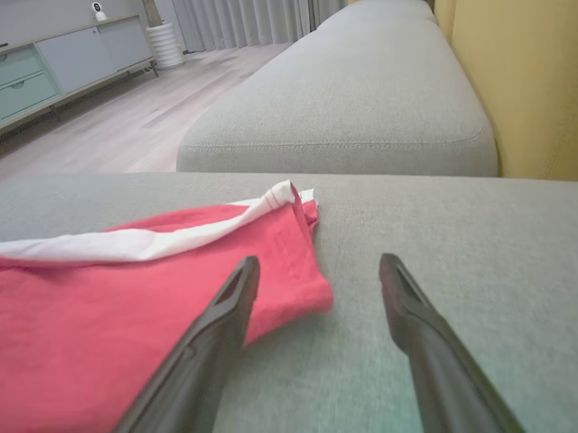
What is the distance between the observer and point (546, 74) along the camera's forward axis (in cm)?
32.8

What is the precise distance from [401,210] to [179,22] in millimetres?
4294

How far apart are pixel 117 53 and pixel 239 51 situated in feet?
4.166

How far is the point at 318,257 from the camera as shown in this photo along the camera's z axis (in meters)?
0.204

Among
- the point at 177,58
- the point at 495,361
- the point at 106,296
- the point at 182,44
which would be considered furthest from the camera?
the point at 182,44

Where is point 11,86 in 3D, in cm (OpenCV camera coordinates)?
(-161.7, -76.0, 185.0)

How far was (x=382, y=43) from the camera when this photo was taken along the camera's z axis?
0.824 meters

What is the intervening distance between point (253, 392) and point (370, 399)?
5.6 cm

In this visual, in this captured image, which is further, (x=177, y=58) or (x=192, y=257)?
(x=177, y=58)

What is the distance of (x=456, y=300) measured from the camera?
0.156m

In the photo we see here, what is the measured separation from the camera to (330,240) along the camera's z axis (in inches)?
8.51

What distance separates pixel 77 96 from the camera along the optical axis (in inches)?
92.66

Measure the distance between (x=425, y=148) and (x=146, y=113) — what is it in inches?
79.47

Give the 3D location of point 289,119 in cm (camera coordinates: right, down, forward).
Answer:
(0.3, -16.2, 51.3)

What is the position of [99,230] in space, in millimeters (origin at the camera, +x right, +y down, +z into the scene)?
(-175, 14, 287)

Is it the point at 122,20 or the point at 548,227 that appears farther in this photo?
the point at 122,20

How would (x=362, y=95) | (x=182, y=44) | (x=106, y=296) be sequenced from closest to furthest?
(x=106, y=296)
(x=362, y=95)
(x=182, y=44)

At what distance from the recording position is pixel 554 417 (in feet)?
0.342

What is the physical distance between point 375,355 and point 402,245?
0.086 metres

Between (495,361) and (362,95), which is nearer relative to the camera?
(495,361)

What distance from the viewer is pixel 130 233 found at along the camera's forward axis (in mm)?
215

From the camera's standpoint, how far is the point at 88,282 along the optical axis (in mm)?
194

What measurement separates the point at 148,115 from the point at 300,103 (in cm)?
173.9
